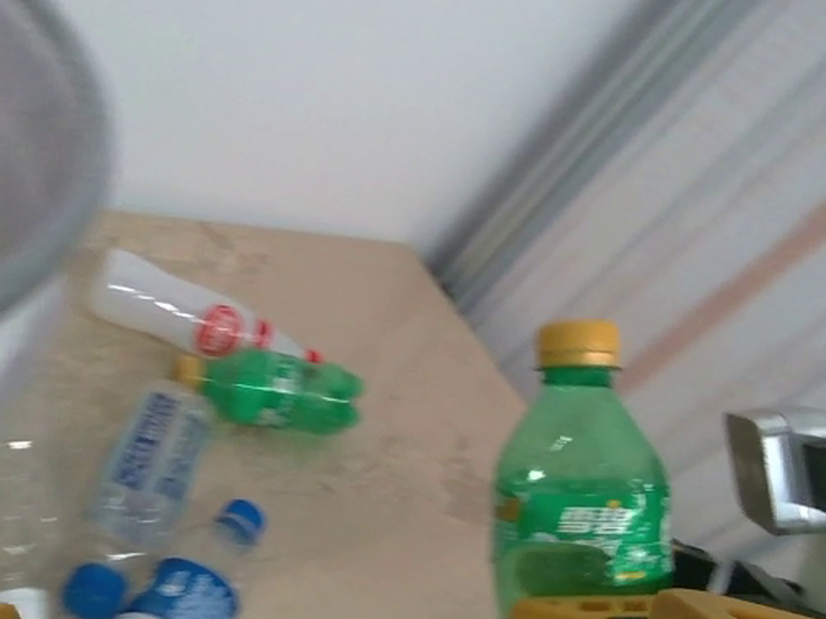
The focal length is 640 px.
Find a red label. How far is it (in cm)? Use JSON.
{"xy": [220, 330], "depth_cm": 52.0}
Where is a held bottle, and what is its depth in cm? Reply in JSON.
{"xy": [577, 493], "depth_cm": 22.2}
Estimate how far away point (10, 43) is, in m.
0.205
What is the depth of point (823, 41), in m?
0.614
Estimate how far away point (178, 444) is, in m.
0.408
